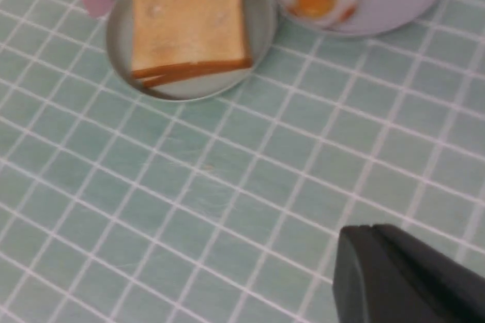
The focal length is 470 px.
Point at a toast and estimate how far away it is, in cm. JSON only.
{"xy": [190, 43], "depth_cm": 47.0}
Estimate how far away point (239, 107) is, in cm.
47.9
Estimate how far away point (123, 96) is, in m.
0.510
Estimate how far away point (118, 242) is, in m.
0.448
